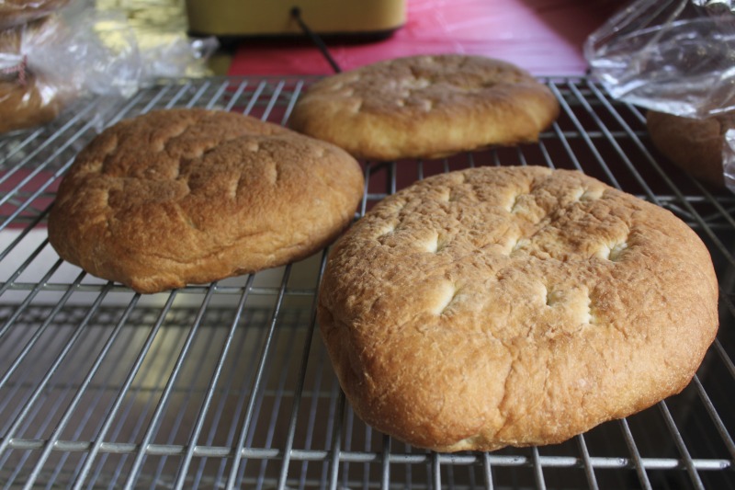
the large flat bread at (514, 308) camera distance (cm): 45
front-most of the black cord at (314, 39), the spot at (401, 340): spot at (401, 340)
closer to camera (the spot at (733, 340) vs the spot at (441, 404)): spot at (441, 404)
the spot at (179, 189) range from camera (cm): 56
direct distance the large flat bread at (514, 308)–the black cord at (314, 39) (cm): 51
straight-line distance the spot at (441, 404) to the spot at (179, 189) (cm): 24
